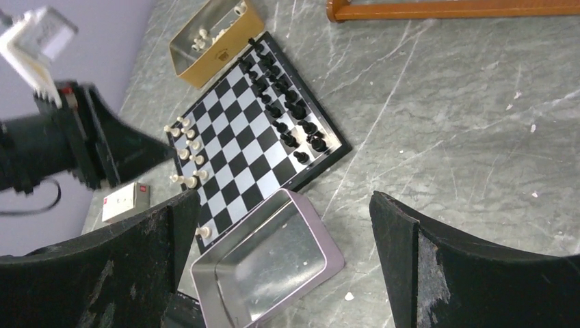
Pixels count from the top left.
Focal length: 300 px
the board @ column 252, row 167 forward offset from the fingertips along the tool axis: 20.3 cm
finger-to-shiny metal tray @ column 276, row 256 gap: 27.7 cm
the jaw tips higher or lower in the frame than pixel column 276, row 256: higher
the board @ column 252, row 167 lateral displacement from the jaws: 6.0 cm to the left
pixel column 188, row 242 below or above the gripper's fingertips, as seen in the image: below
